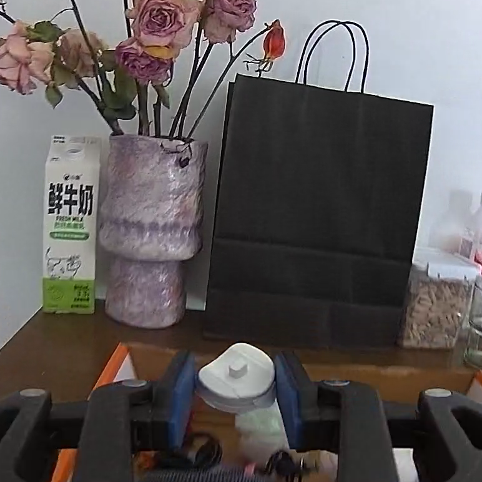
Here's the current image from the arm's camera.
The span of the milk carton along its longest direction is 235 mm.
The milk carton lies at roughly 572 mm from the camera.
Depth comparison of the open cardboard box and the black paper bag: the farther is the black paper bag.
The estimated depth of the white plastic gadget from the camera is 144 mm.
